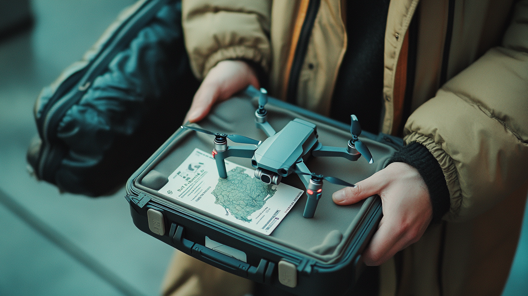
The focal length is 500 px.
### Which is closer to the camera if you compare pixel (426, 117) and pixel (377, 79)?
pixel (426, 117)

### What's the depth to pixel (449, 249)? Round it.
0.74 m

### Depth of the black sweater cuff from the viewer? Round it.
0.61 m

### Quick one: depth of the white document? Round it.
0.61 m

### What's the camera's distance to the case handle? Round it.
0.59 m

